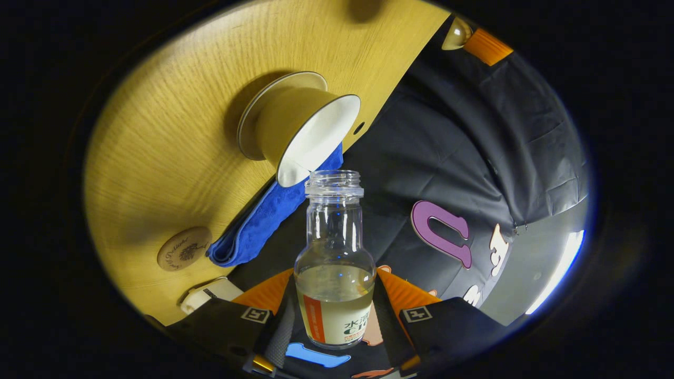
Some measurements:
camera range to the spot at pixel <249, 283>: 37 cm.
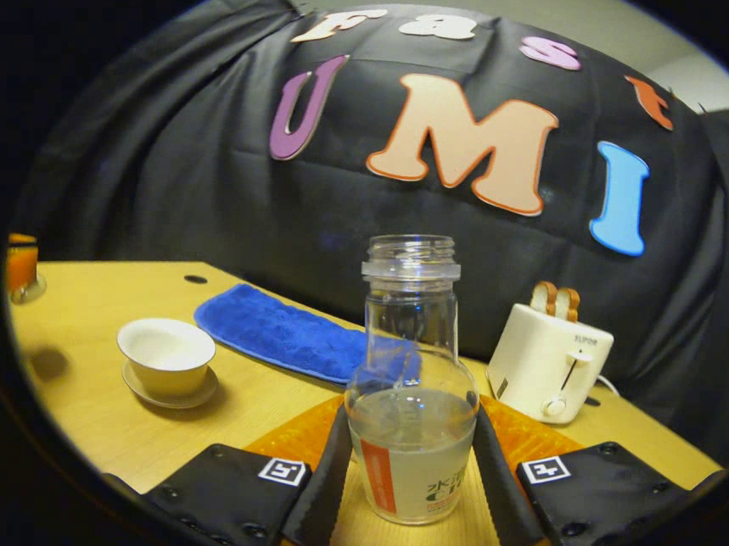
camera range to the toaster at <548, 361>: 22 cm.
